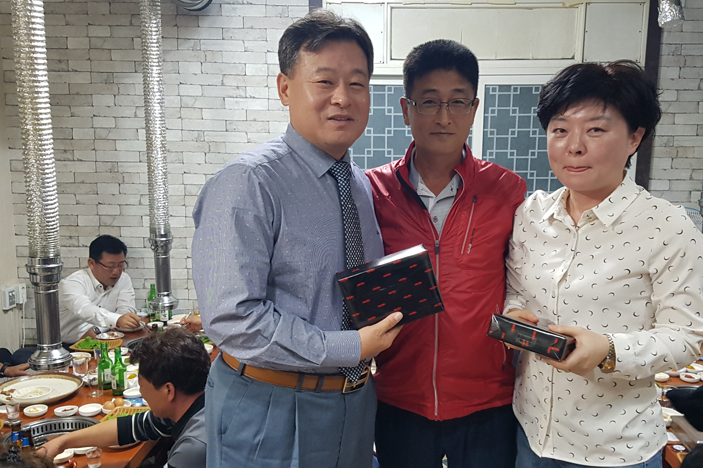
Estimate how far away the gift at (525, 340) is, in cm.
105.2
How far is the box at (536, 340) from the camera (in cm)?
105.2
